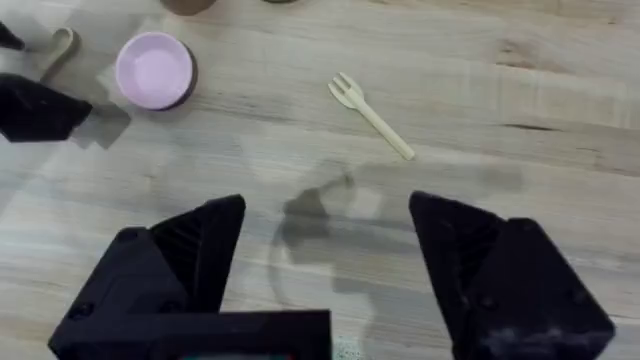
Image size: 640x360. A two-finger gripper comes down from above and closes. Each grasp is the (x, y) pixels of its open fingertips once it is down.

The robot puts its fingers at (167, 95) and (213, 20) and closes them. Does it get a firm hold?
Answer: No

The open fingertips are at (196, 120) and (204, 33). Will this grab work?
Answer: No

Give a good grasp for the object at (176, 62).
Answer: [[137, 111], [180, 35]]

